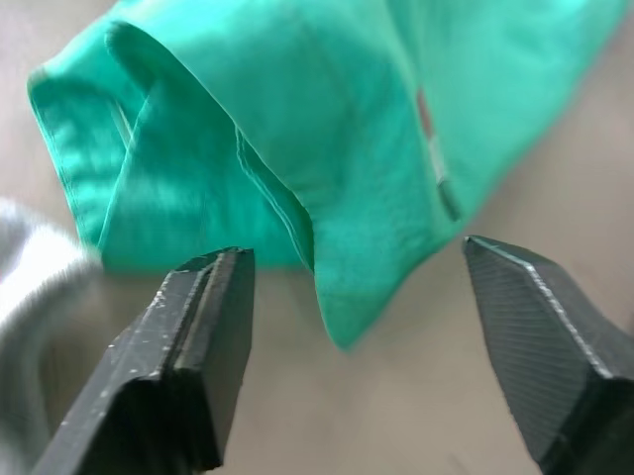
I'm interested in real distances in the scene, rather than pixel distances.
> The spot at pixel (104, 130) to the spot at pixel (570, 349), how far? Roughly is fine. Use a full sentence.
The distance of the spot at pixel (104, 130) from the spot at pixel (570, 349) is about 13 cm.
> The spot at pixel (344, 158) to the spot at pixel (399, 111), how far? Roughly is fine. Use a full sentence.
The distance of the spot at pixel (344, 158) from the spot at pixel (399, 111) is about 2 cm.
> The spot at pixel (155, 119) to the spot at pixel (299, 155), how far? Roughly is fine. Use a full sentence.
The distance of the spot at pixel (155, 119) from the spot at pixel (299, 155) is about 5 cm.
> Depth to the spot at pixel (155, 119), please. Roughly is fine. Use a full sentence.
The distance from the camera to the spot at pixel (155, 119) is 12 cm.
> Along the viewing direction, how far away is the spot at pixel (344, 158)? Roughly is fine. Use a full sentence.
The distance between the lens and the spot at pixel (344, 158) is 11 cm.
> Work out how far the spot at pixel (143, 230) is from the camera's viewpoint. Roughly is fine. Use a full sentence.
The distance from the camera to the spot at pixel (143, 230) is 11 cm.
